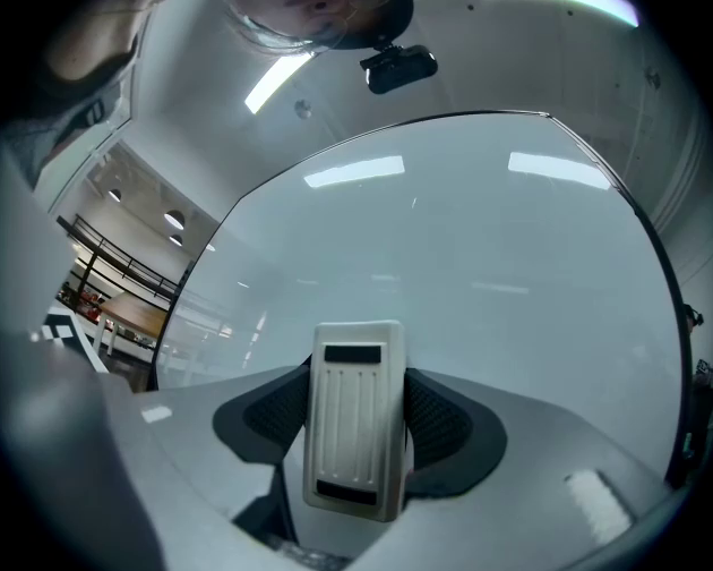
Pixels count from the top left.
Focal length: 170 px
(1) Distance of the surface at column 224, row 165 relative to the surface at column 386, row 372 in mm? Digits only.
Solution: 3360
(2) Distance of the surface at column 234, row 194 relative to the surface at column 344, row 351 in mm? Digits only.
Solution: 3419
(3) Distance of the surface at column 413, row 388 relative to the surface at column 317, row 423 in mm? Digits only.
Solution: 54
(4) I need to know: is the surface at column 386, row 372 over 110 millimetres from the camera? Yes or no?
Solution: no
